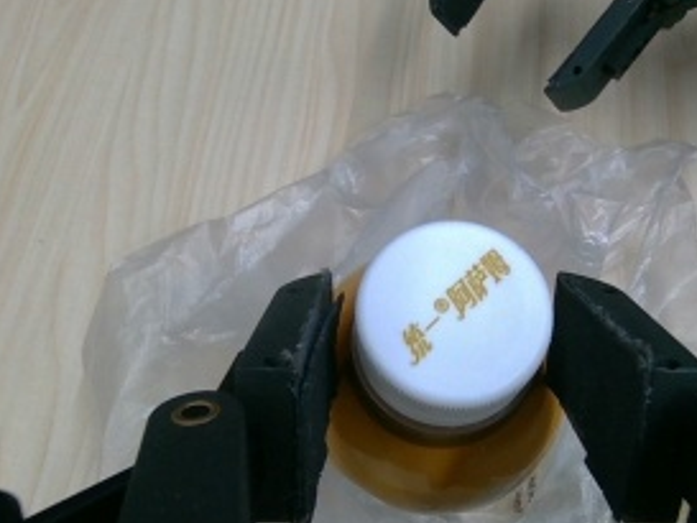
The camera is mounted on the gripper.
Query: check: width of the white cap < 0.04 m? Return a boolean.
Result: true
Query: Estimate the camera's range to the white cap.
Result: 0.080 m
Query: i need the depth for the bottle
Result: 0.078 m
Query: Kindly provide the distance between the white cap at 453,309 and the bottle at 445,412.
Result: 0.014 m
